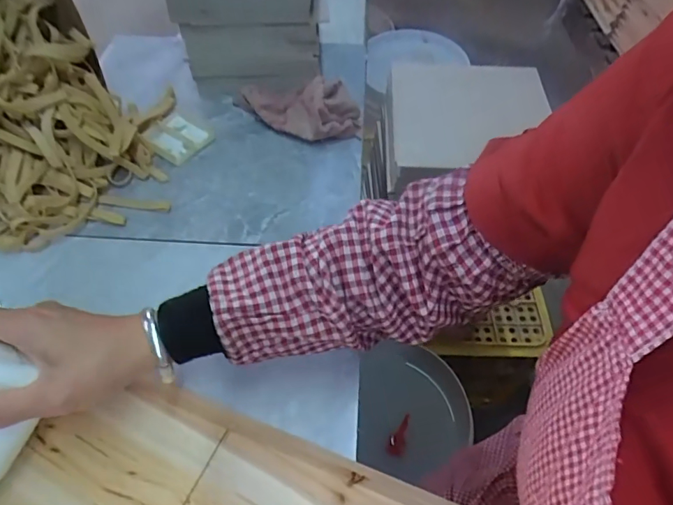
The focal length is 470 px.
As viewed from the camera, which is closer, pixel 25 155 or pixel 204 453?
pixel 204 453

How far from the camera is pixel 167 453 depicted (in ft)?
1.197

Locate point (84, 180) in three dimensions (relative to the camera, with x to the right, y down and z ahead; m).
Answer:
(-0.288, -0.083, 0.534)

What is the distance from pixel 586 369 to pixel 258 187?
16.52 inches

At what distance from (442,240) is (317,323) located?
11.2 centimetres

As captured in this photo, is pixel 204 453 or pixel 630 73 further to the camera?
pixel 204 453

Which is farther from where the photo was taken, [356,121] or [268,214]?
[356,121]

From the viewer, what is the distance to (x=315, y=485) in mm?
352

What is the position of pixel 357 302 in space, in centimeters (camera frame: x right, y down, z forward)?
(1.5, 3.7, 34.3)

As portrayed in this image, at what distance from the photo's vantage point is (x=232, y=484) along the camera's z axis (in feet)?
1.156

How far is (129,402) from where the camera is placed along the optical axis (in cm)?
38.5

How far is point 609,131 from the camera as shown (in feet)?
0.711

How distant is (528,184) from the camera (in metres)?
0.251

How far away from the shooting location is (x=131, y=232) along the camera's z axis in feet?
1.688

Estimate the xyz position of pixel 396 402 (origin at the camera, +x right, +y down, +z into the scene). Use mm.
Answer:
(100, 250, 777)

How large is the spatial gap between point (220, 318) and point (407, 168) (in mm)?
276

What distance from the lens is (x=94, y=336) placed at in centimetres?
32.9

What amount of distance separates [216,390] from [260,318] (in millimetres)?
111

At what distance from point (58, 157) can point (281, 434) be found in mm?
386

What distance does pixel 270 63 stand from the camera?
61.8cm

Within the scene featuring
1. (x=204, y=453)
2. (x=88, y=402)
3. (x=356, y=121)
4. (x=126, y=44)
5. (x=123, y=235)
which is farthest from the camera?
(x=126, y=44)

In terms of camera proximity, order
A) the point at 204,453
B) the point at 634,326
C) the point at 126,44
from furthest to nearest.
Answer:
the point at 126,44, the point at 204,453, the point at 634,326

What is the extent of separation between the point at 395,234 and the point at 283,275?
0.292ft
